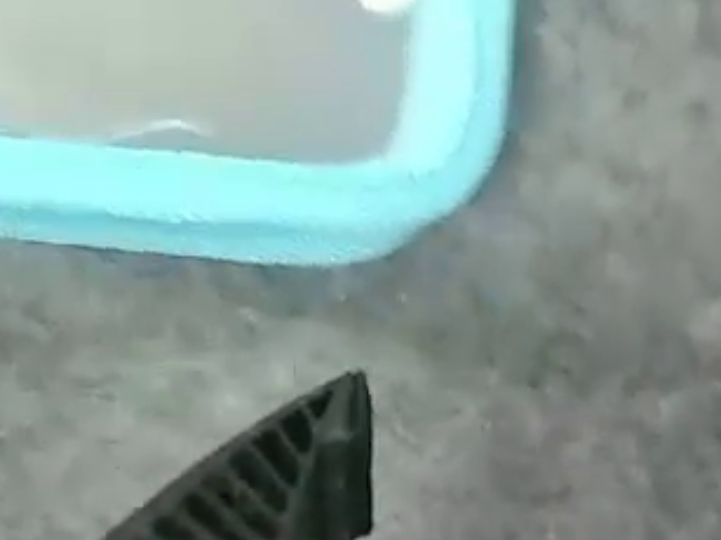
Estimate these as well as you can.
What's the camera depth reading for the surface at (534, 405)? (in centimetres) Tell me briefly. Answer: 18.1 cm from the camera.
Is it the surface at (719, 266) or the surface at (109, 153) that's closer to the camera? Tell me briefly. Answer: That's the surface at (109, 153).
What's the range from the camera to the surface at (426, 480)? (in centimetres) Tell me briefly. Answer: Approximately 17.9 cm.
